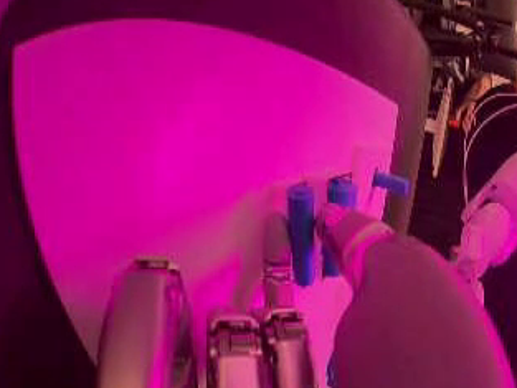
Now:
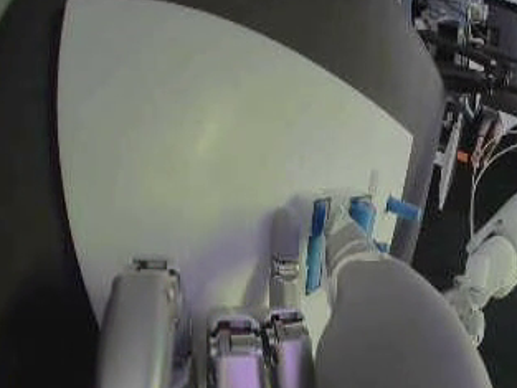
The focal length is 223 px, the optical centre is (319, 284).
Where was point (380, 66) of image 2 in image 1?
[360, 42]
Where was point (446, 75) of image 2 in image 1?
[433, 40]
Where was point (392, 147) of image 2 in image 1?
[376, 122]
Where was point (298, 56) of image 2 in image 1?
[270, 46]
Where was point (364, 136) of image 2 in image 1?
[347, 115]
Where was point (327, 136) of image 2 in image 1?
[308, 121]
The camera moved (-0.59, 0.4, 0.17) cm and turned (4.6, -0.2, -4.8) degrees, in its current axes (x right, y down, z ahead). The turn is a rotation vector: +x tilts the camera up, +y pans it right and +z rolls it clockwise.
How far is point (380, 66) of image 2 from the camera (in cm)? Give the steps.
In image 1: (360, 42)
Lens distortion: too large to triangulate
Depth ≈ 16.9 cm
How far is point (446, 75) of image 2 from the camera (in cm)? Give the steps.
In image 1: (433, 40)
Lens distortion: too large to triangulate
Depth ≈ 44.1 cm
